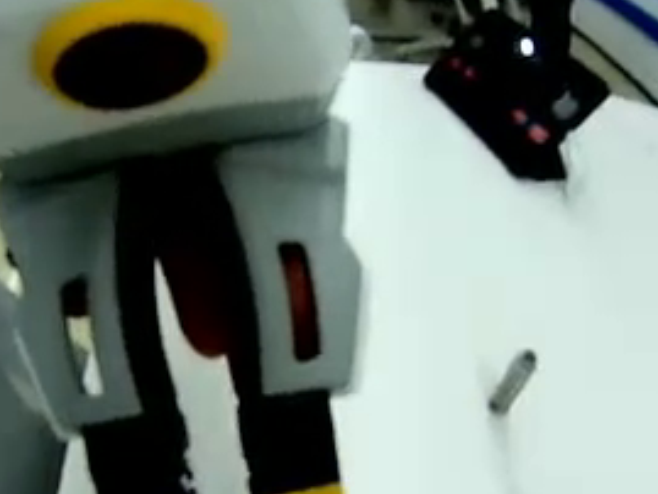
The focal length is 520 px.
Input: distance camera point (299, 350)
a. 11 cm
b. 17 cm
Output: a
Input: Less than 30 cm between the lens and point (282, 267)?
a. No
b. Yes
Output: b
Input: distance camera point (585, 216)
a. 71 cm
b. 106 cm
c. 48 cm
Output: c
Input: Please report the distance between the lens and point (363, 463).
a. 28 cm
b. 15 cm
Output: a
Input: Judging from the image, how far is point (228, 130) from point (282, 267)?
a. 2 cm
b. 3 cm
Output: b
